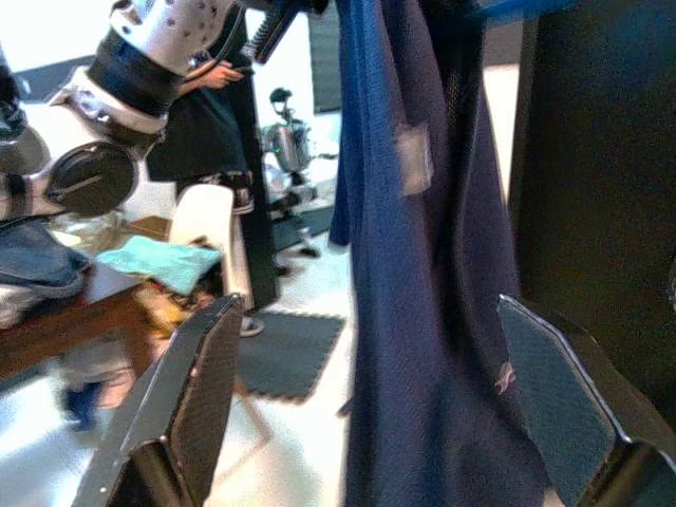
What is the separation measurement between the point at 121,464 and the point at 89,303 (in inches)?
35.67

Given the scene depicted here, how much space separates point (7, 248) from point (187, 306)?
36.7cm

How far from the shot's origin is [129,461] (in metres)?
0.063

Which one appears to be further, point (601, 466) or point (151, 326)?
point (151, 326)

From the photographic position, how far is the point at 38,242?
0.777m

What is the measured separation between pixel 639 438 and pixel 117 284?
3.171 feet

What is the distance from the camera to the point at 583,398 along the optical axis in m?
0.075

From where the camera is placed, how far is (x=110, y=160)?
31.8 cm

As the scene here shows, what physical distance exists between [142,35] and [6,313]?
27.20 inches

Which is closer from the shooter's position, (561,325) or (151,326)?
(561,325)

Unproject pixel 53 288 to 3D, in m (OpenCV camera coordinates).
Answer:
(-0.548, 0.078, 0.817)

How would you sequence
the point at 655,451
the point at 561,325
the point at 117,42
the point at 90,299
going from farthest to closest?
the point at 90,299 → the point at 117,42 → the point at 561,325 → the point at 655,451

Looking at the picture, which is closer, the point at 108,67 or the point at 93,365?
the point at 108,67

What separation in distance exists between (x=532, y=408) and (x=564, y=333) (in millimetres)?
17

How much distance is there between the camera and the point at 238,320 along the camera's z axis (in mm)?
101

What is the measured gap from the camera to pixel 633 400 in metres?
0.071

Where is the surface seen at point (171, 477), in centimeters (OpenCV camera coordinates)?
(-2.6, 3.6, 6.6)

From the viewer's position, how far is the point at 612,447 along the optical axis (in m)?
0.066

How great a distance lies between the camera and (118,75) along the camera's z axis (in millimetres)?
297

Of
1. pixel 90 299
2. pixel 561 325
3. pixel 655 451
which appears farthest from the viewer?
pixel 90 299

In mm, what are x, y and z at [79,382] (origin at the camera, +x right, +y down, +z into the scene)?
(-577, 300, 948)

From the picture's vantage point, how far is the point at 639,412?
2.71 inches

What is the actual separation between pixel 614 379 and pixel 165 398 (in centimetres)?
7.8
